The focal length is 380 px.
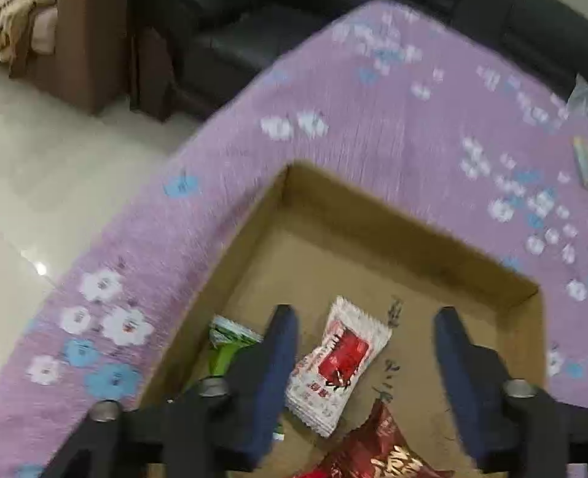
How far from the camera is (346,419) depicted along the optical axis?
0.186m

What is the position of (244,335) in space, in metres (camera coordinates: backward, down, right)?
(-0.185, 0.048, -0.026)

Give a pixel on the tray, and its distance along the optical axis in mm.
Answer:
(432, 252), 237 mm

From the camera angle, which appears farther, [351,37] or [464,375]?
[351,37]

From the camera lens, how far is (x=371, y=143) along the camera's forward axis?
1.024ft

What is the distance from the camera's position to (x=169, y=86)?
3.766 feet

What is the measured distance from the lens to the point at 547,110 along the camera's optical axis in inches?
18.70

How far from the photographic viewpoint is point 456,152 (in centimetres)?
34.1

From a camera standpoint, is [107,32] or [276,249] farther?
[107,32]

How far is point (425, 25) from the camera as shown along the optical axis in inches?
20.16

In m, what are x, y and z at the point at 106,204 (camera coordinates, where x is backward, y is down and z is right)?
(-1.057, -0.094, -0.581)

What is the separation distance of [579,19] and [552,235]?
1.345 metres

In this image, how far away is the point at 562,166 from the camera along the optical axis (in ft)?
1.304

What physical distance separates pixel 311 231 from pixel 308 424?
124 mm

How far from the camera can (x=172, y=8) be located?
949 millimetres

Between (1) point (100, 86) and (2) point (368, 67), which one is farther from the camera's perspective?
(1) point (100, 86)

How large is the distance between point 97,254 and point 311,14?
1317 mm

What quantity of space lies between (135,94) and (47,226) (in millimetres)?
566
